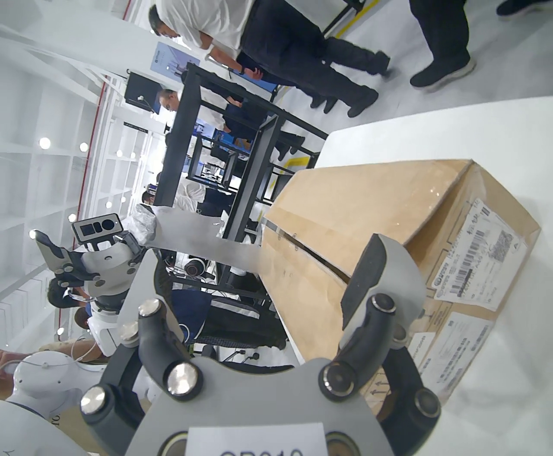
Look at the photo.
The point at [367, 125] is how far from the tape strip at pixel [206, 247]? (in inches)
19.0 inches
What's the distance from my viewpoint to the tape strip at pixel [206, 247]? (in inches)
12.1 inches
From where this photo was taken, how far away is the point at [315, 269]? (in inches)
9.6 inches
